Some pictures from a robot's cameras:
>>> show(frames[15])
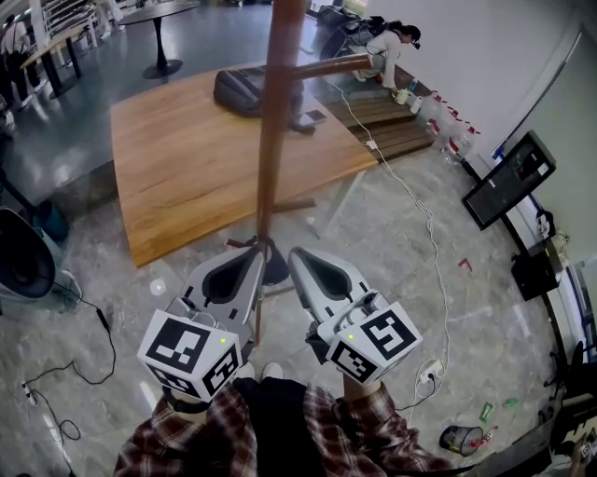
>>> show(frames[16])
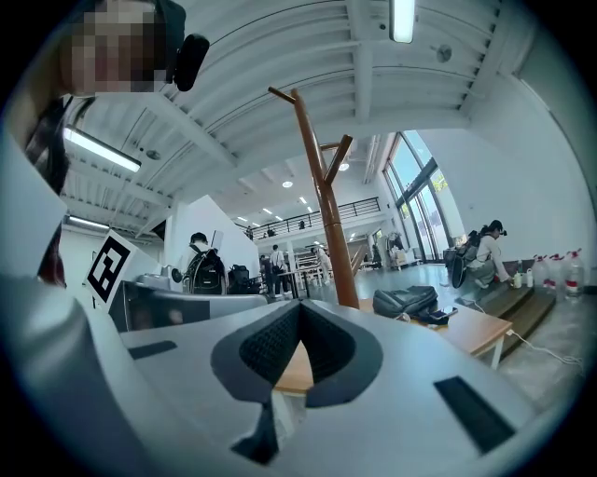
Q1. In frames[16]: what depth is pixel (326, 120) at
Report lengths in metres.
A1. 1.58 metres

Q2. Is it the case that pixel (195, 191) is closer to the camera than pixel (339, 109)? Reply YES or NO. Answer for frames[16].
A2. NO

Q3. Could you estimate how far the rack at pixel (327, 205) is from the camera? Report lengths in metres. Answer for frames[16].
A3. 0.25 metres

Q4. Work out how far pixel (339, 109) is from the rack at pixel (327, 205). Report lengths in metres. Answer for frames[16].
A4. 2.01 metres

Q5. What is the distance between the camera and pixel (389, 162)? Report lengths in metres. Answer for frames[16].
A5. 4.85 metres

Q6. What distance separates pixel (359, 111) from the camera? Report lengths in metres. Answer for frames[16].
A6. 1.35 metres

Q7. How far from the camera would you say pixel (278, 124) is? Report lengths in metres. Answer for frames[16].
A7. 1.57 metres

